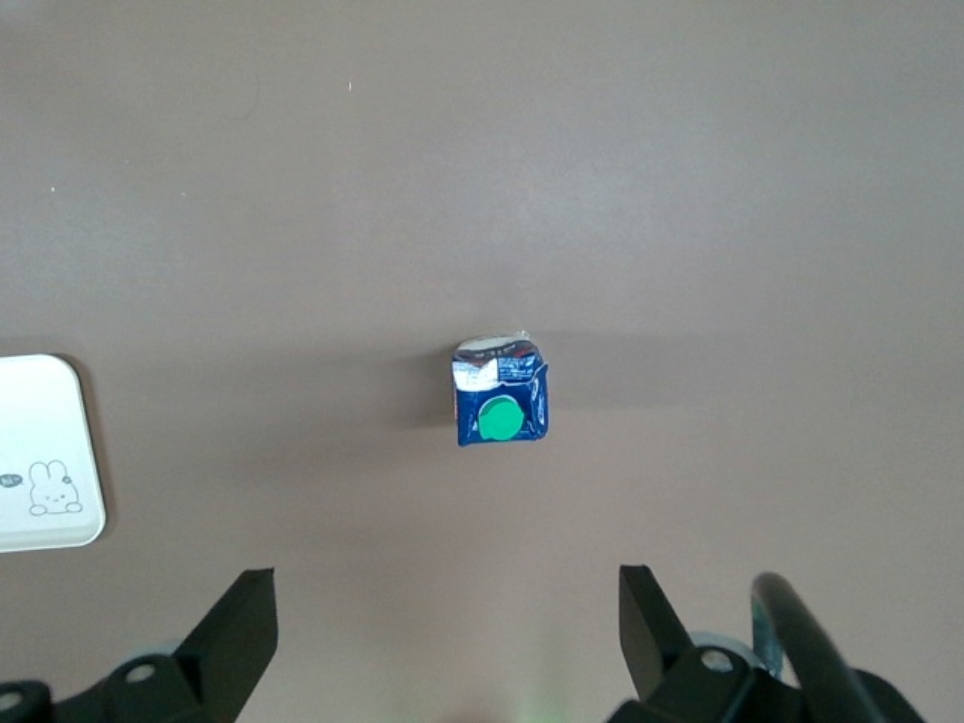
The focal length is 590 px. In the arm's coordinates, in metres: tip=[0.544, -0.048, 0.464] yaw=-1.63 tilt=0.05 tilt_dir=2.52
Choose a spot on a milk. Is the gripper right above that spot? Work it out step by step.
Milk: pixel (500, 404)
Spot straight below the gripper: (477, 387)
Offset right in the image ≈ 0.018 m
Offset up in the image ≈ -0.012 m
Image right, in the arm's axes = (cos(yaw), sin(yaw)) = (cos(-1.63), sin(-1.63)) = (-0.059, -0.998)
Image up, in the arm's axes = (-sin(yaw), cos(yaw)) = (0.998, -0.059)
Move = offset right * image right + offset up * image up = 0.018 * (-0.059, -0.998) + (-0.012) * (0.998, -0.059) = (-0.013, -0.017) m
New position = tip + move = (0.544, -0.048) + (-0.013, -0.017) = (0.531, -0.065) m
Distance to move = sqrt((-0.013)^2 + (-0.017)^2) = 0.021 m
Lined up (within 0.02 m)? 0.021 >= 0.02, so no
